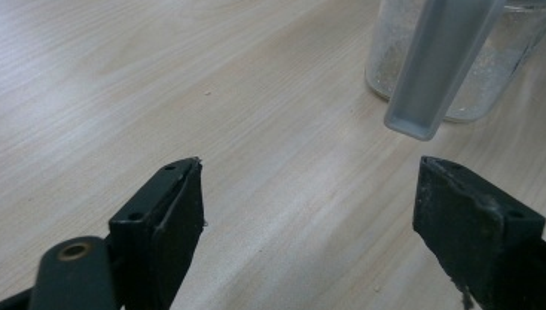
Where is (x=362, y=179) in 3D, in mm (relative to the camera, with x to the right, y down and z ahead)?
(44, 12, 156)

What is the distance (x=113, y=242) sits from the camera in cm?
6.7

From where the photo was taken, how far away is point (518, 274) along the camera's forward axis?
2.55 inches

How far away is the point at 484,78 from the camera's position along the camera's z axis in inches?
5.72

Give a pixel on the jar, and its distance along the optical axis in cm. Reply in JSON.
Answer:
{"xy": [505, 70], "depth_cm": 14.4}

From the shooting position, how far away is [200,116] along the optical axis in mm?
184

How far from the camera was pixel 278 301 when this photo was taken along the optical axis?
12.6 centimetres

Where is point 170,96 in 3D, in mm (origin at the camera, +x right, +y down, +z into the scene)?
(-61, -35, 194)

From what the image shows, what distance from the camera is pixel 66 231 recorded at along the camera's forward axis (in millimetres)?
146

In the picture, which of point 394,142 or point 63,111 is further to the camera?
point 63,111

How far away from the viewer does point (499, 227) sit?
0.064m

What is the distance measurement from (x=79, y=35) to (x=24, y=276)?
17.1cm

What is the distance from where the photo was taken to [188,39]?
227 mm

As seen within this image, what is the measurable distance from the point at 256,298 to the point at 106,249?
0.076 m

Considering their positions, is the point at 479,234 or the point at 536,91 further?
the point at 536,91

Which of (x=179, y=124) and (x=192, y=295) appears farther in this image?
(x=179, y=124)

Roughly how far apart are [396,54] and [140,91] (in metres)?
0.147
